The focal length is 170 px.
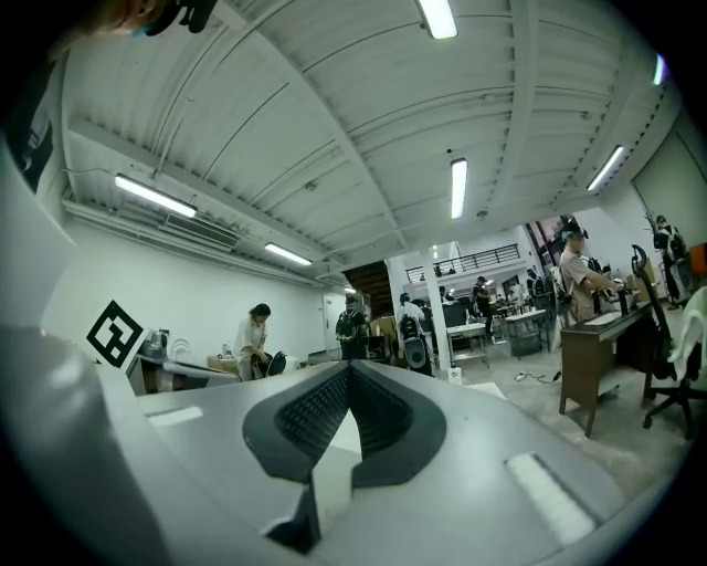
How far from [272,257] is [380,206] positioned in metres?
2.806

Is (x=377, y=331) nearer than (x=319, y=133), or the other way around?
(x=319, y=133)

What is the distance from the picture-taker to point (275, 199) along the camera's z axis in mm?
2110

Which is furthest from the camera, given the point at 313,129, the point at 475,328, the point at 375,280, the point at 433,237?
the point at 375,280

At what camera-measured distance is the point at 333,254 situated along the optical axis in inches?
152.93

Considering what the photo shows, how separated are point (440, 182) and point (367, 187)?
3.493ft

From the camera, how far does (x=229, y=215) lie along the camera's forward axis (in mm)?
2187

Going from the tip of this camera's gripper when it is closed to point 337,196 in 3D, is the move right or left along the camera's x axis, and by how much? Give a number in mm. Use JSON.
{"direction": "left", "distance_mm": 229}

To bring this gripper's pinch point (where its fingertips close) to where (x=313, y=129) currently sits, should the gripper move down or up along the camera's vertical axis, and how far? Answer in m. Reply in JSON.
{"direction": "up", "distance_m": 1.508}

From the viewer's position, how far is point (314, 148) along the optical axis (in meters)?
1.484

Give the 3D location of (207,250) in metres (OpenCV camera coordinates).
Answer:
(-2.567, -0.518, 2.354)

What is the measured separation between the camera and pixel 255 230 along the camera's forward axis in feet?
8.886

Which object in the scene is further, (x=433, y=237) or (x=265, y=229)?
(x=433, y=237)

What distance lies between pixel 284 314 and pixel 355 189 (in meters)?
3.465

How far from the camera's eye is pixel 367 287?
501.3 centimetres

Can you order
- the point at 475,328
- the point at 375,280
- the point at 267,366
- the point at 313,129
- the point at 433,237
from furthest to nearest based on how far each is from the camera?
the point at 375,280, the point at 433,237, the point at 475,328, the point at 267,366, the point at 313,129

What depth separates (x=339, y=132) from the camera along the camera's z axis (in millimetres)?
1215

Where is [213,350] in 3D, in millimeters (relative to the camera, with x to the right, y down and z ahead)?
(-2632, 1332, 2463)

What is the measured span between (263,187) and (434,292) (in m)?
3.437

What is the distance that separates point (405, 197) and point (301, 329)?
4147 millimetres

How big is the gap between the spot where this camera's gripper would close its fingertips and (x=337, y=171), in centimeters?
220.8

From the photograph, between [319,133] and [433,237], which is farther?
[433,237]

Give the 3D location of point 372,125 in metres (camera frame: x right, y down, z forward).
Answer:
(0.182, -1.509, 1.288)

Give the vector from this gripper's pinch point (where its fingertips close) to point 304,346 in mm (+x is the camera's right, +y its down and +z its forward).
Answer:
(-1412, 1845, 4388)

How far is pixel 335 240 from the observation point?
3.424 meters

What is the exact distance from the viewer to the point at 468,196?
2297 mm

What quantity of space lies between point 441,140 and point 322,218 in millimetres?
2026
